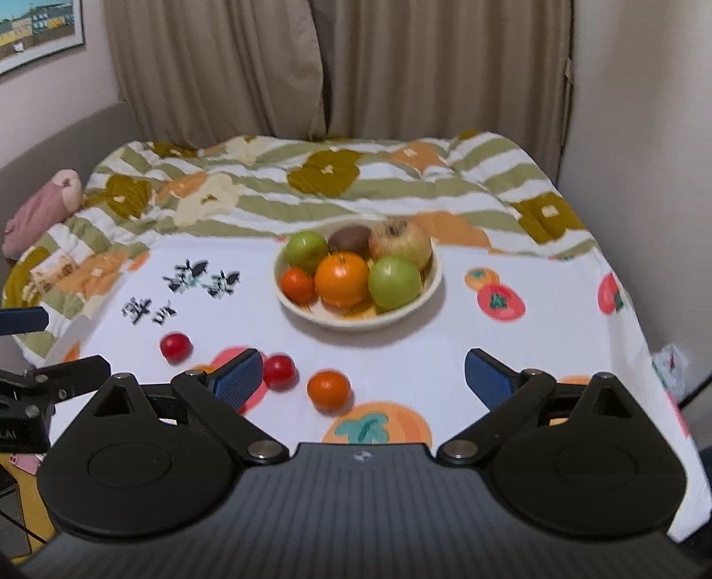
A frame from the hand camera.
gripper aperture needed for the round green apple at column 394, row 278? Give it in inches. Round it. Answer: roughly 2 in
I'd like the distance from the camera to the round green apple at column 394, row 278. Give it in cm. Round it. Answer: roughly 32 cm
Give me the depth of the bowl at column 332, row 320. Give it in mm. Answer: roughly 311 mm
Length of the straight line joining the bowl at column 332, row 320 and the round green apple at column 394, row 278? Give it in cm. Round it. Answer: roughly 7 cm
